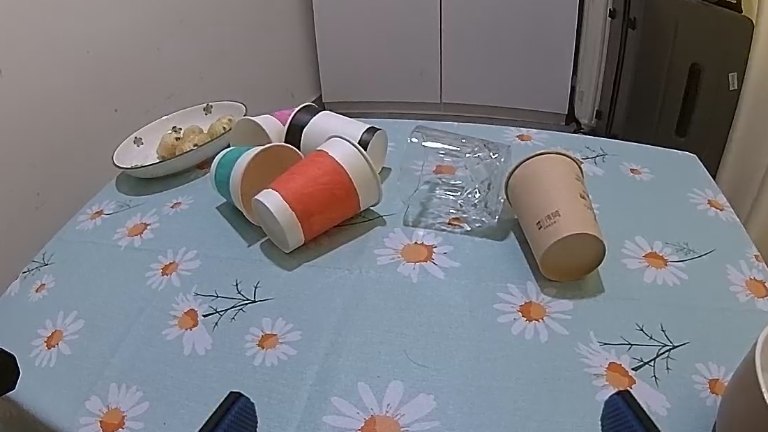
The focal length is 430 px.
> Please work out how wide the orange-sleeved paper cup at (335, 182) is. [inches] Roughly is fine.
2 in
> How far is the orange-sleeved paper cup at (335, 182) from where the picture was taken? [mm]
328 mm
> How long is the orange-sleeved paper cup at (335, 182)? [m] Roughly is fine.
0.10 m
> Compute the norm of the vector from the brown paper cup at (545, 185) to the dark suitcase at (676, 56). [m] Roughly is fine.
0.95 m
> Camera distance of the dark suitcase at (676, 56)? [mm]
865 mm
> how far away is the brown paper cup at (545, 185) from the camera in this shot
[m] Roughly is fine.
0.31 m
